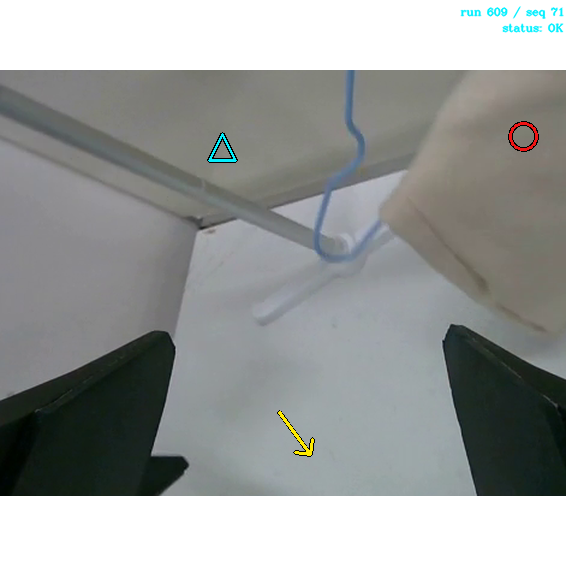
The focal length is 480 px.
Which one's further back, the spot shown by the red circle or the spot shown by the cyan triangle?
The spot shown by the cyan triangle.
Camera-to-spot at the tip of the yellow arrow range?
60.5 cm.
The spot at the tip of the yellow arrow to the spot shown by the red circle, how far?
46.6 cm.
